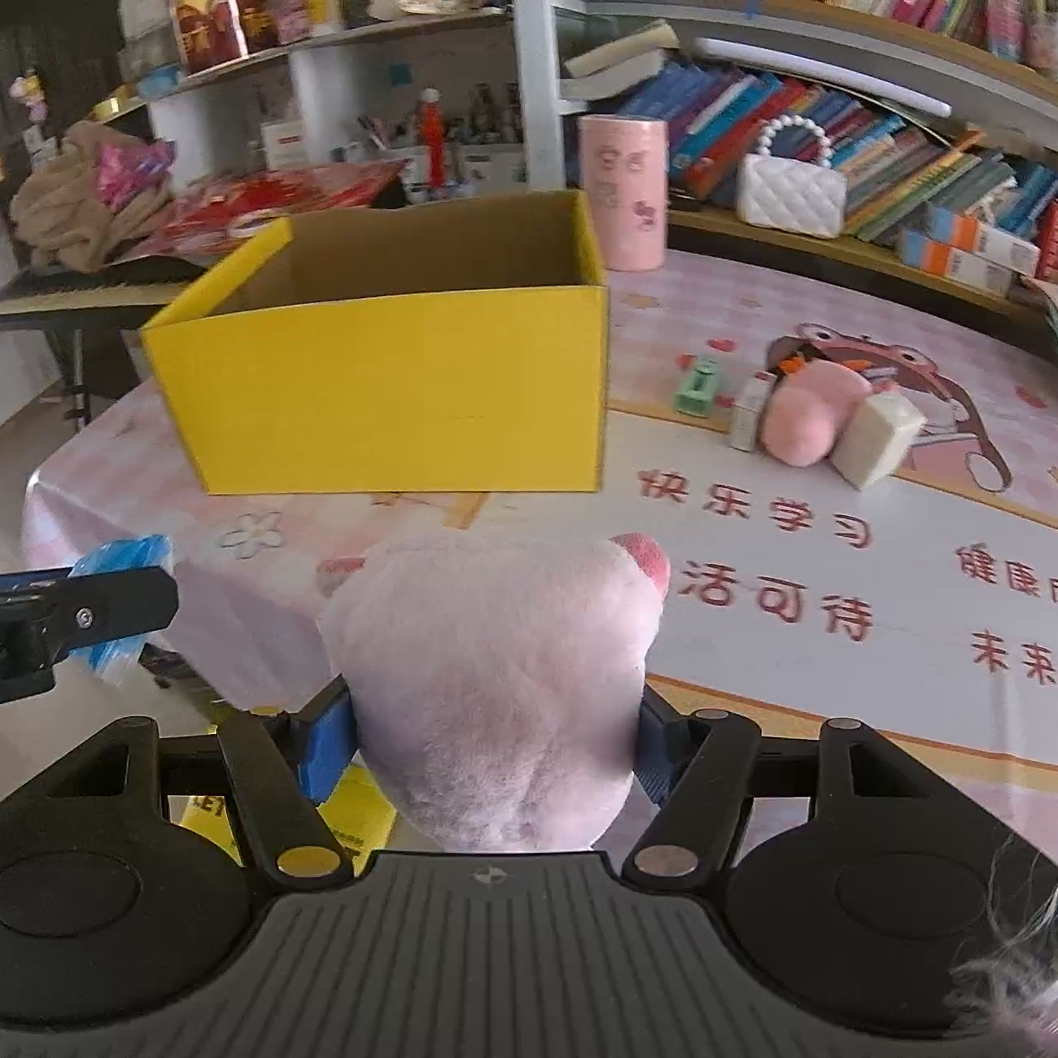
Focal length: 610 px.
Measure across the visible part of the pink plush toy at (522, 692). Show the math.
Physical size ≈ 5.7 cm
Endpoints: (351, 688), (640, 695)
Size in pixels = √((640 - 351)² + (695 - 688)²) = 289 px
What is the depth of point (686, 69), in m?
0.535
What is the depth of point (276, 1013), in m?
0.035
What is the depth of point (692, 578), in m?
0.278
